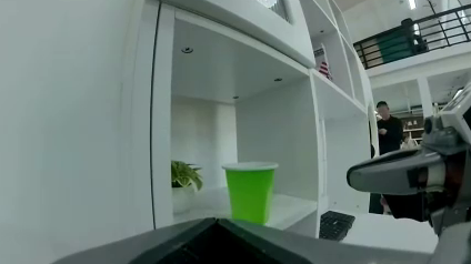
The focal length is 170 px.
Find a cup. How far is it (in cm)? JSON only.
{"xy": [251, 191], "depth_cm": 18.3}
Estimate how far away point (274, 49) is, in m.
0.22
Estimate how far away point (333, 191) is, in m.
0.77
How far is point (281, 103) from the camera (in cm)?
32.5
